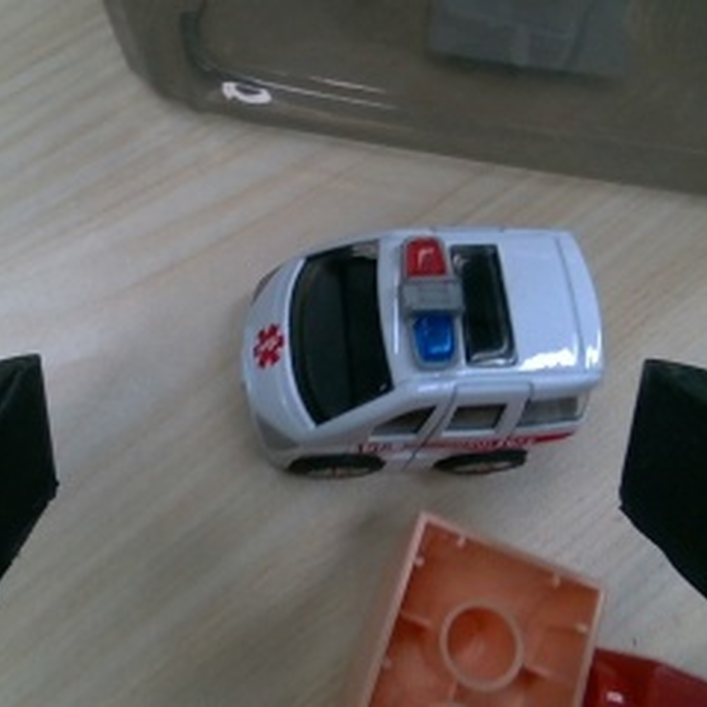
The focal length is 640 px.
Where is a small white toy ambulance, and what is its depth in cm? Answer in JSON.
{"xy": [419, 352], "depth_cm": 9.7}
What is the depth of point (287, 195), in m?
0.152
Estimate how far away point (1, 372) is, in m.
0.084
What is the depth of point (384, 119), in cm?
15.8
